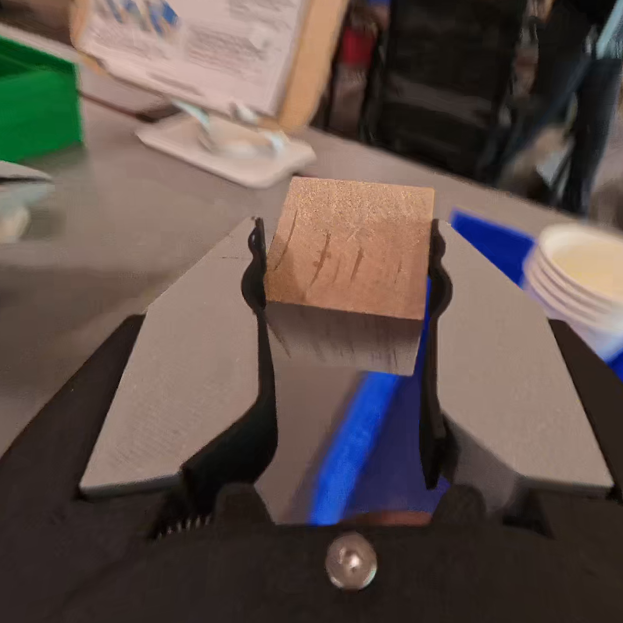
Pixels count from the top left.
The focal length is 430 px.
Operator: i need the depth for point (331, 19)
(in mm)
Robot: Roughly 415 millimetres
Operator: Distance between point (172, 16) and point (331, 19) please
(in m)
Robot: Roughly 0.195 metres
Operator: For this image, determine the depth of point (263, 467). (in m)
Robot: Roughly 0.081 metres
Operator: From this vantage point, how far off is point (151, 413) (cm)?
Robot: Roughly 7.6 centimetres
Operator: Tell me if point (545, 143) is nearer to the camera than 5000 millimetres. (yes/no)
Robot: Yes
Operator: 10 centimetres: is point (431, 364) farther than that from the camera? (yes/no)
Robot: No
